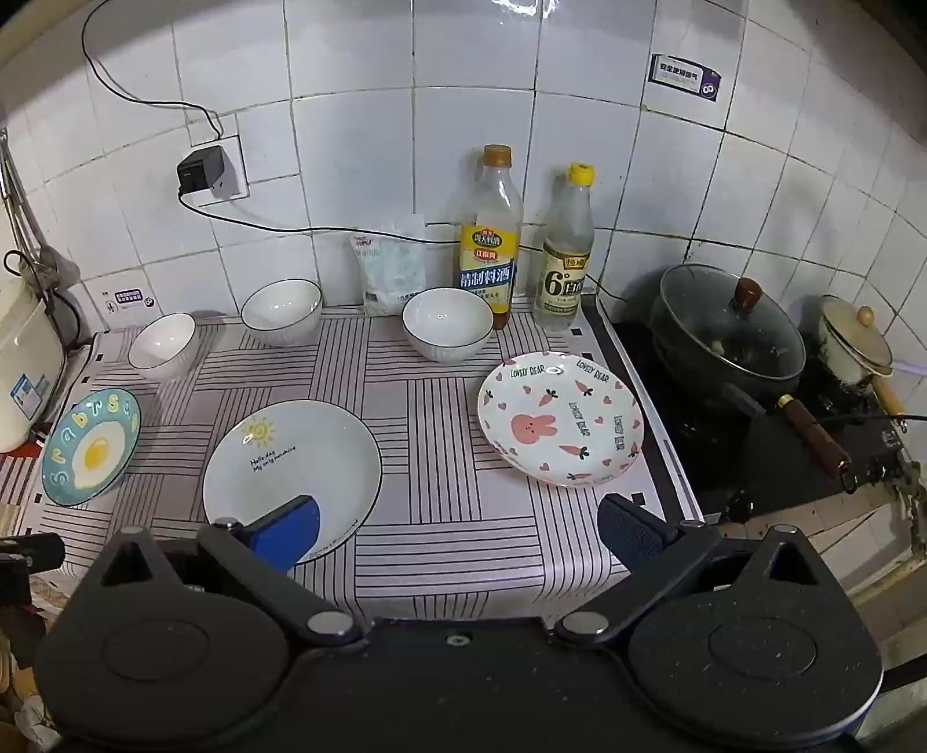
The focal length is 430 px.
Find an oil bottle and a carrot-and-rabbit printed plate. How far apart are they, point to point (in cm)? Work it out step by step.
Oil bottle: at (491, 223), depth ≈ 51.0 cm
Carrot-and-rabbit printed plate: at (558, 414), depth ≈ 52.7 cm
Offset across the image ≈ 25.6 cm
Depth offset = 52.7 − 51.0 = 1.7 cm
Distance = √(offset across the image² + depth offset²) = √(25.6² + 1.7²) = 25.7 cm
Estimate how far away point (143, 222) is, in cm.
48.6
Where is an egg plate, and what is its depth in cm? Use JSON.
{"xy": [91, 443], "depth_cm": 45.9}
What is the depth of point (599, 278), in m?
0.678
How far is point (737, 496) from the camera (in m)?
0.514
